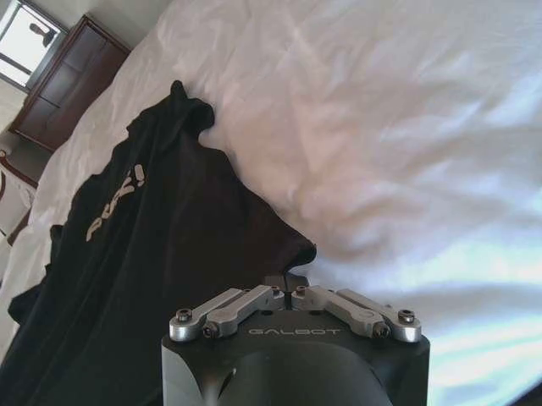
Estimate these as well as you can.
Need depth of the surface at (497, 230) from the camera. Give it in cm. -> 19.5 cm
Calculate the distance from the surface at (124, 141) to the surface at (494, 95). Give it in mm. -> 701 mm
